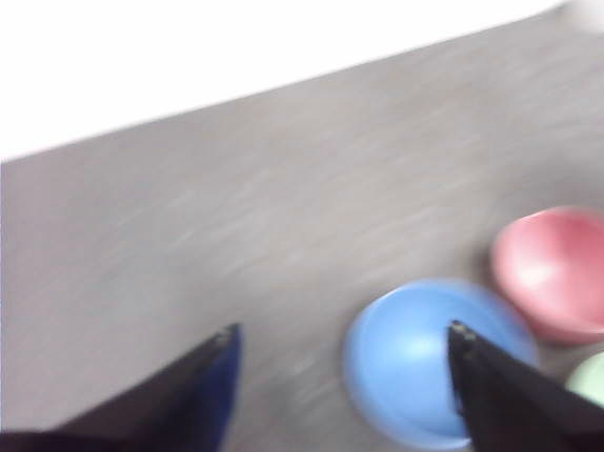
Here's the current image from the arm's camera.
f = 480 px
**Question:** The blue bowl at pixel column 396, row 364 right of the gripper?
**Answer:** Yes

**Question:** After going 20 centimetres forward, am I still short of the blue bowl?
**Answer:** Yes

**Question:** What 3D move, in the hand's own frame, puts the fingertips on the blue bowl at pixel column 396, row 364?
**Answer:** 5.1 centimetres right, 20.7 centimetres down, 28.5 centimetres forward

